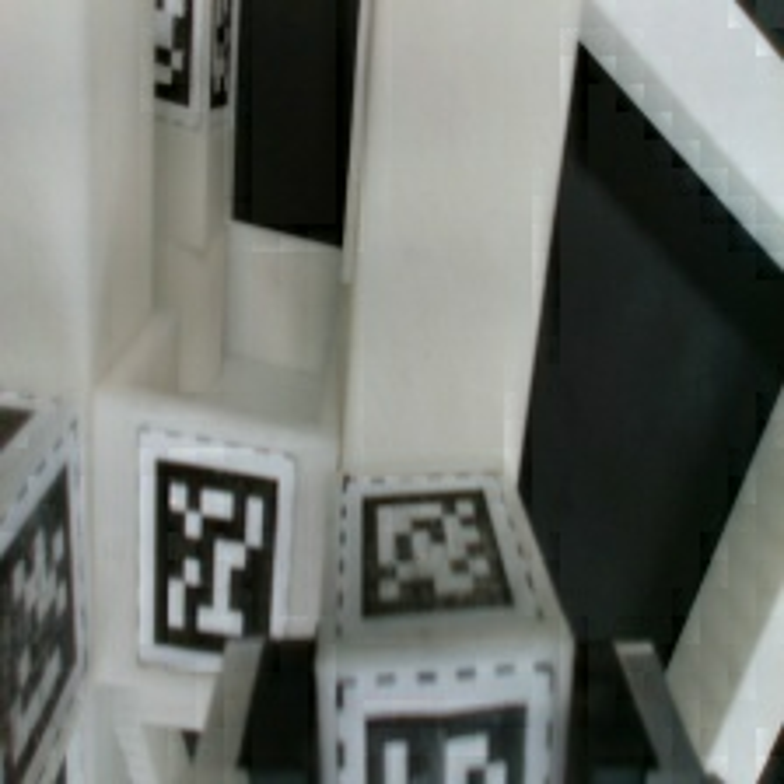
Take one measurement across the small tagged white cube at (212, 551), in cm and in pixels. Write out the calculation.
True size: about 2.3 cm
Opposite edges: (141, 551), (288, 551)
Apparent size = 288 - 141 = 147 px
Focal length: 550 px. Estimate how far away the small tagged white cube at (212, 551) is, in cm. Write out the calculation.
Depth = focal length * true size / apparent size = 550 * 2.3 / 147 = 8.6 cm
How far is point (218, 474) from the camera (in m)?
0.09
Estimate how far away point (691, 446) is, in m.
0.21
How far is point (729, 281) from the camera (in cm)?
20.1
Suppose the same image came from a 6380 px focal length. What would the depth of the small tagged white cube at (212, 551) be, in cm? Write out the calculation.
Depth = focal length * true size / apparent size = 6380 * 2.3 / 147 = 99.8 cm
